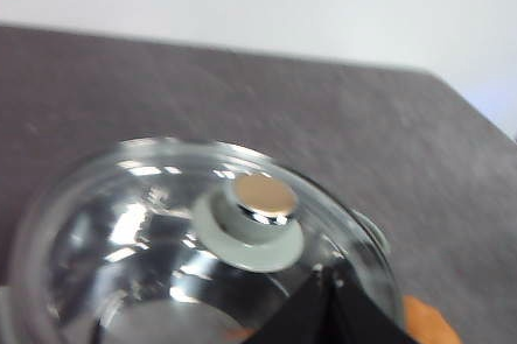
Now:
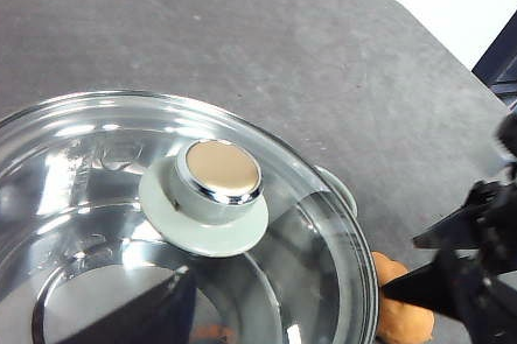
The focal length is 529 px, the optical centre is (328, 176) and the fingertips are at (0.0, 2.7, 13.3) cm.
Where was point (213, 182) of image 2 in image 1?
[256, 206]
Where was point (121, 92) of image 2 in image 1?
[180, 141]
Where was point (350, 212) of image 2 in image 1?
[382, 248]
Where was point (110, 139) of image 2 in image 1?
[167, 181]
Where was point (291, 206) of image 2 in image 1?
[320, 240]
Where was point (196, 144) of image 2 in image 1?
[242, 175]
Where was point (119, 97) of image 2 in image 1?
[178, 145]
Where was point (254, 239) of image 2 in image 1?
[291, 258]
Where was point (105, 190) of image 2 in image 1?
[159, 230]
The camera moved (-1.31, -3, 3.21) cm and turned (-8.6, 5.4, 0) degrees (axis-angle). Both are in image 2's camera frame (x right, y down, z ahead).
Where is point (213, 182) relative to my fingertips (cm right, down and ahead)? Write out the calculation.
In image 1: (256, 206)
Lens distortion: small
Corrected for the turn = (256, 206) rotated by (8.6, -5.4, 0) degrees = (204, 126)
Parallax in y = 126 - 182 = -56 px
Pixels from centre = 126 - 176 = -50 px
Depth = (focal length * move down - pixels from centre * move ahead) / parallax = (529 * (-3) - (-50) * 3.21) / (-56) = (-1587 - (-160.5)) / (-56) = -1426.5 / (-56) = 25.5 cm
Right of the camera = (x - centre x) * depth / focal length = (213 - 328) * 25.5 / 529 = -5.5 cm
Down from the camera = (y - centre y) * depth / focal length = (182 - 176) * 25.5 / 529 = 0.3 cm
From the fingertips = (right, down, depth) - fingertips = (-5.5, 0.3, 25.5) - (0.0, 2.7, 13.3) = (-5.5, -2.4, 12.2) cm
Between the fingers? no
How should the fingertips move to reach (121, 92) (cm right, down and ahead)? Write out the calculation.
In image 1: (180, 141)
Lens distortion: small
Corrected for the turn = (180, 141) rotated by (8.6, -5.4, 0) degrees = (121, 57)
Parallax in y = 57 - 92 = -35 px
Pixels from centre = 57 - 176 = -119 px
Depth = (focal length * move down - pixels from centre * move ahead) / parallax = (529 * (-3) - (-119) * 3.21) / (-35) = (-1587 - (-381.99)) / (-35) = -1205.01 / (-35) = 34.4 cm
Right of the camera = (x - centre x) * depth / focal length = (121 - 328) * 34.4 / 529 = -13.5 cm
Down from the camera = (y - centre y) * depth / focal length = (92 - 176) * 34.4 / 529 = -5.5 cm
From the fingertips = (right, down, depth) - fingertips = (-13.5, -5.5, 34.4) - (0.0, 2.7, 13.3) = (-13.5, -8.2, 21.1) cm
Between the fingers? no
